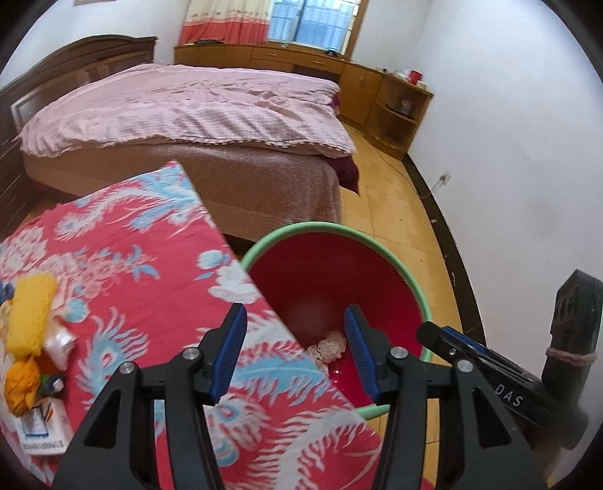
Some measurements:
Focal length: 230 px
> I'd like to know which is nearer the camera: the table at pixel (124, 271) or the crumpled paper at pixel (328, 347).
Out of the table at pixel (124, 271) and the crumpled paper at pixel (328, 347), closest to the camera is the table.
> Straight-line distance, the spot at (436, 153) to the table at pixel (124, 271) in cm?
Measured in 3D, the distance from the spot at (436, 153) to the table at pixel (124, 271) is 195.3 centimetres.
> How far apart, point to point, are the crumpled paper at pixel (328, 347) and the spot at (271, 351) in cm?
The crumpled paper at pixel (328, 347) and the spot at (271, 351) sit about 28.6 centimetres from each other.
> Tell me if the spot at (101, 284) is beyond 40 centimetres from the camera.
No.
